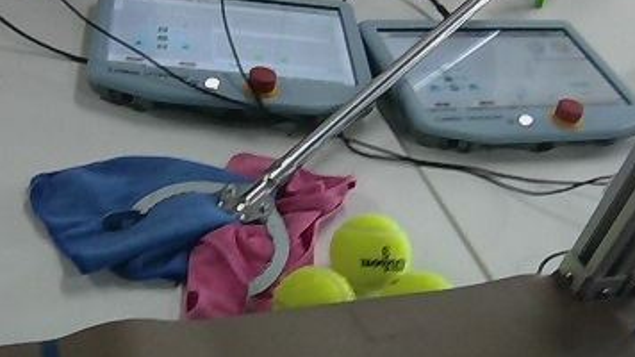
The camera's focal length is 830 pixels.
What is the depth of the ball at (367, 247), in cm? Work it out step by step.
Real size ~ 6.2 cm
Opposite edges: (351, 220), (388, 281)
Size in pixels = sqrt((388 - 351)**2 + (281 - 220)**2) = 71 px
Depth = focal length * real size / size in pixels = 830 * 6.2 / 71 = 72.5 cm
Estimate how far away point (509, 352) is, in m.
0.552
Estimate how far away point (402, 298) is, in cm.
57.1
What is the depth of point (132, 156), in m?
0.788
